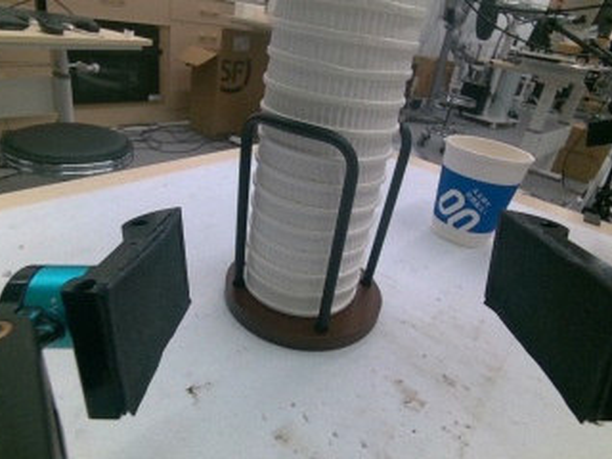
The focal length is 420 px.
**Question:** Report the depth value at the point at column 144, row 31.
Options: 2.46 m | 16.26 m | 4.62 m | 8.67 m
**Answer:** 2.46 m

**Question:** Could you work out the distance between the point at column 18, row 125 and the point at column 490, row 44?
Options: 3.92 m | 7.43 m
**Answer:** 3.92 m

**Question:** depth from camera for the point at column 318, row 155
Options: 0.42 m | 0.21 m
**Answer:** 0.21 m

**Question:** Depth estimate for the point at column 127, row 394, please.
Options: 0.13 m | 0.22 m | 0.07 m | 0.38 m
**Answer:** 0.07 m

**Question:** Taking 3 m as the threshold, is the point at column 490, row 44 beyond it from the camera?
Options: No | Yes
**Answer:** Yes

